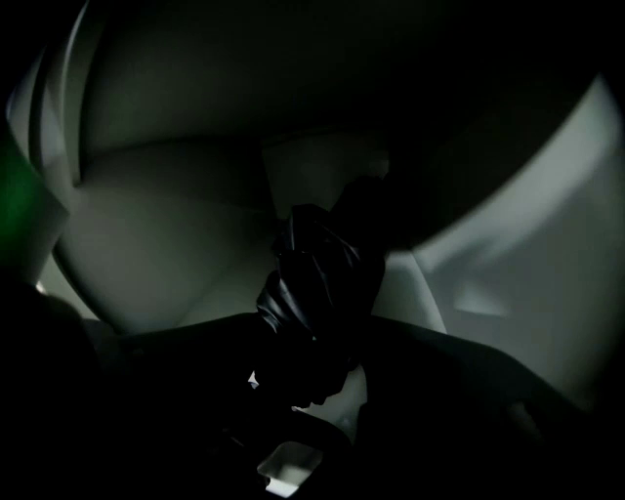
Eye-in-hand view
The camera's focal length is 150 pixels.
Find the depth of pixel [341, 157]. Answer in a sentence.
Pixel [341, 157] lies at roughly 263 millimeters from the camera.
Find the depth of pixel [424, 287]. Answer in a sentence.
Pixel [424, 287] lies at roughly 128 millimeters from the camera.
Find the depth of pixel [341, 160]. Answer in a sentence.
Pixel [341, 160] lies at roughly 266 millimeters from the camera.
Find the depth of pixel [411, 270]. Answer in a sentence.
Pixel [411, 270] lies at roughly 150 millimeters from the camera.
